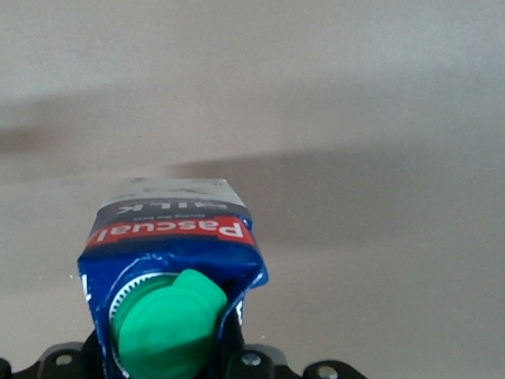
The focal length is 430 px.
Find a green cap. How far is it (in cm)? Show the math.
Location: (164, 323)
Opposite edges: (115, 313), (213, 342)
Size in the image = sqrt((213 - 115)^2 + (342 - 313)^2) = 102 px
Actual size: about 2.9 cm
Distance = focal length * actual size / size in the image = 430 * 2.9 / 102 = 12.2 cm
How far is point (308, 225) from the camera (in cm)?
39.7
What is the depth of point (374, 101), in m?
0.379
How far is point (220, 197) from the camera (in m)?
0.176
